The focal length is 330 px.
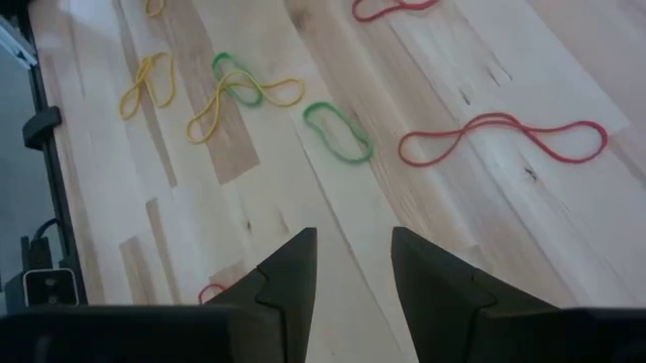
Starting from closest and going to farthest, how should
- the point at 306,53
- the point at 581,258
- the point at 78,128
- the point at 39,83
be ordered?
1. the point at 581,258
2. the point at 306,53
3. the point at 78,128
4. the point at 39,83

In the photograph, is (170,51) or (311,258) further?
(170,51)

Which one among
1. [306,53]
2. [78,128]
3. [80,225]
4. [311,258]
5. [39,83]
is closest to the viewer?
[311,258]

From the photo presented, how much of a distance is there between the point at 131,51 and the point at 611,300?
1.676ft

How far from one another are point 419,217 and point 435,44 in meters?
0.150

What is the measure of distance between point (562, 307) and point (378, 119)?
0.631 ft

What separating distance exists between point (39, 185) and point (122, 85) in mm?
158

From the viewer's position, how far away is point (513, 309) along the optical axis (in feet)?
0.188

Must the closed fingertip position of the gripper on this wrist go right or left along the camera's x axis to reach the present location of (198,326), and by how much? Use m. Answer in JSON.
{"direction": "left", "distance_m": 0.024}

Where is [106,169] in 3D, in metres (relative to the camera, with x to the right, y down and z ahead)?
(-0.244, -0.015, 0.364)

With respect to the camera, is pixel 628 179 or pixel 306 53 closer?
pixel 628 179

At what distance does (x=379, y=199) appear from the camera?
271mm

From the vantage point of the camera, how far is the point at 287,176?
0.299 m

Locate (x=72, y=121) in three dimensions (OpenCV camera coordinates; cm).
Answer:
(-30.7, -7.5, 39.5)

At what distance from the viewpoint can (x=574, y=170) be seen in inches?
9.23

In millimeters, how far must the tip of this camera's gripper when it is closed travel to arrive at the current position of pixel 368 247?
163

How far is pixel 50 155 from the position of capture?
394 millimetres

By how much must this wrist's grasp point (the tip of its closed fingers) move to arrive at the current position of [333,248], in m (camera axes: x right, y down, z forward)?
(-0.003, 0.036, 0.165)

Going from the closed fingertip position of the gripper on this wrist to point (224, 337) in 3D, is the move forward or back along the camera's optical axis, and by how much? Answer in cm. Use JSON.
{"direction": "back", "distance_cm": 7.3}

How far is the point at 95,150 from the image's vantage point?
0.375 m

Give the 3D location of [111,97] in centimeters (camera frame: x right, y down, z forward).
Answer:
(-25.1, -10.1, 38.3)

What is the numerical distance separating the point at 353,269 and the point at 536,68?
0.215 meters

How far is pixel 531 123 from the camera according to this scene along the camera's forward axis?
24.9 centimetres

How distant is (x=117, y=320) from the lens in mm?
35

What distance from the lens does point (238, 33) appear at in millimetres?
346

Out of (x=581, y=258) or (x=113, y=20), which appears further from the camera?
(x=113, y=20)

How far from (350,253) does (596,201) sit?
18.0 centimetres
